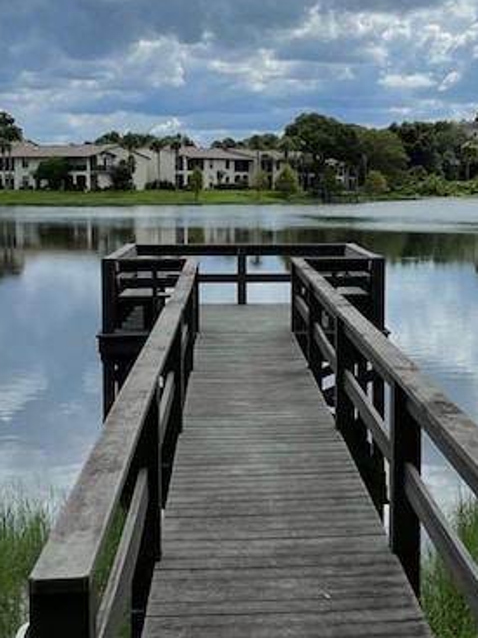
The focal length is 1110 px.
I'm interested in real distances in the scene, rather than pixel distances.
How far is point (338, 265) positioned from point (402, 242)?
33.9 meters

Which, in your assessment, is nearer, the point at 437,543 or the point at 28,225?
the point at 437,543

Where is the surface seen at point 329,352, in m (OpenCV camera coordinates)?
(0.70, 0.26, 8.58)

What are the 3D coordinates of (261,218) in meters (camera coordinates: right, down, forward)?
(1.44, -6.27, 68.96)

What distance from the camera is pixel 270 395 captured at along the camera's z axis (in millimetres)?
9141

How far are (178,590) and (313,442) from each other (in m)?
2.73

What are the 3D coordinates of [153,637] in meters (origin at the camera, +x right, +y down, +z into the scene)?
(-0.33, 1.24, 4.40)

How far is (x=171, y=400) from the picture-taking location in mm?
6751

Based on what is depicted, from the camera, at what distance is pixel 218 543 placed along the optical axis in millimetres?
5444

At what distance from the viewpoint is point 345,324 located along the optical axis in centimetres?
670

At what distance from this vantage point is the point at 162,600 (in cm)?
475

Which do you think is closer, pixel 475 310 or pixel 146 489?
pixel 146 489

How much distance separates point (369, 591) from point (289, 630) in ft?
1.69

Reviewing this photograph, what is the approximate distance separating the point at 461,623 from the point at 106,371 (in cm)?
573

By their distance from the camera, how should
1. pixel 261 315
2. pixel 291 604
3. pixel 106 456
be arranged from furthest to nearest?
pixel 261 315 > pixel 291 604 > pixel 106 456

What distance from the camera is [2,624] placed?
7484 millimetres

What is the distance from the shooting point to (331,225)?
57388mm

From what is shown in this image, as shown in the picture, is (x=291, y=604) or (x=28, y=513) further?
(x=28, y=513)

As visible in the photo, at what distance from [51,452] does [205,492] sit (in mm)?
7557

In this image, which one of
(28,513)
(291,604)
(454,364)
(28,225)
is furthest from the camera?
(28,225)

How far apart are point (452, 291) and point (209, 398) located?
20.5 metres

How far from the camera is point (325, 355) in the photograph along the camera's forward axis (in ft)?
28.9

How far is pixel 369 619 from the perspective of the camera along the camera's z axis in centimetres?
448
